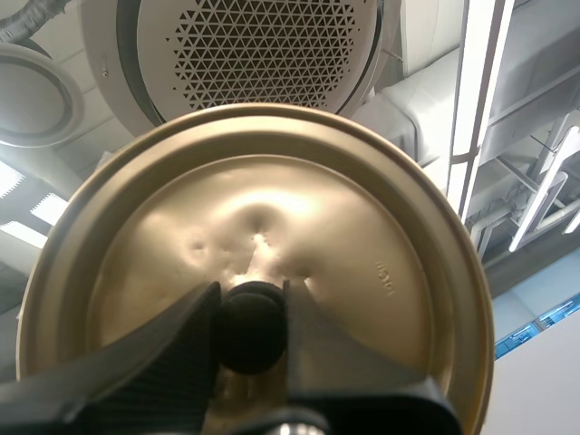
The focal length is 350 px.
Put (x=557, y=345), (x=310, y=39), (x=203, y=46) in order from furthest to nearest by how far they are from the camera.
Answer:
(x=310, y=39) → (x=203, y=46) → (x=557, y=345)

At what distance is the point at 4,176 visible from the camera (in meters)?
0.991

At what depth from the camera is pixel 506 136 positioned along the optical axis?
2278mm

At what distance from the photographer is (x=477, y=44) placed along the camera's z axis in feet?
4.622

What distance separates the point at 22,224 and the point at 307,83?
101.7cm

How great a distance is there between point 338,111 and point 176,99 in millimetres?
608

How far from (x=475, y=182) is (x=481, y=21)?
8.207 feet

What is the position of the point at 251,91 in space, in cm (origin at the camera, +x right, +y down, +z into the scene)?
(-14.0, -38.6, 108.9)

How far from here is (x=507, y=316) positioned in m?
4.615

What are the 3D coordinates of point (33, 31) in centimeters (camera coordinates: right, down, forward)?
(-70.3, -49.6, 93.4)

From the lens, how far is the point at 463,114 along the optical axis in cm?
169.0

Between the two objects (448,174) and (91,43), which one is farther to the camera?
(448,174)

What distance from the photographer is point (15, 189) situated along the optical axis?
3.365 feet

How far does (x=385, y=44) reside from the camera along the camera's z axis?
122.6 centimetres

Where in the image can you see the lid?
(362, 244)

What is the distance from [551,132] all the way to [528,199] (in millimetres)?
1064

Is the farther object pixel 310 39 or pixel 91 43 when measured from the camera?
pixel 310 39

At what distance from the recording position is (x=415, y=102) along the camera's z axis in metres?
1.912
